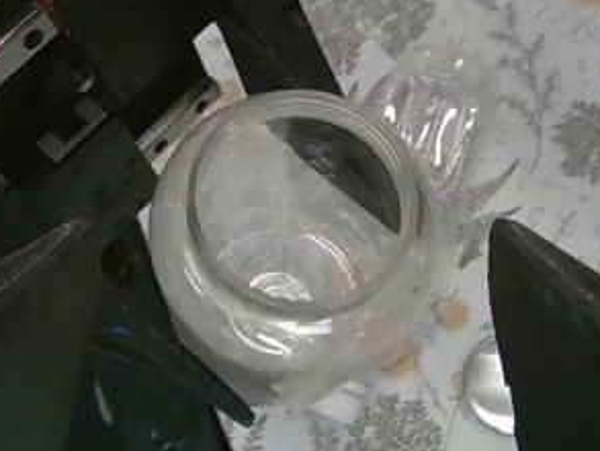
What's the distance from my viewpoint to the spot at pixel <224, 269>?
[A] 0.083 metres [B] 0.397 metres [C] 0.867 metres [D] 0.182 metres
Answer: D
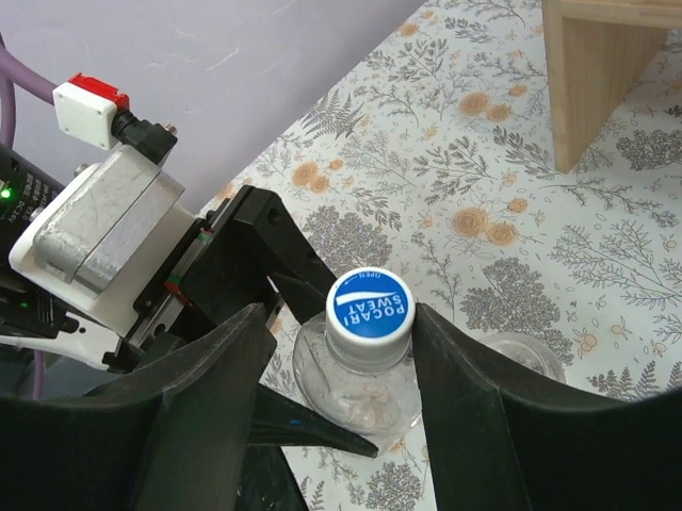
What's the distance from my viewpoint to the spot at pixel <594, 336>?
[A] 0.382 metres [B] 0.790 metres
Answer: A
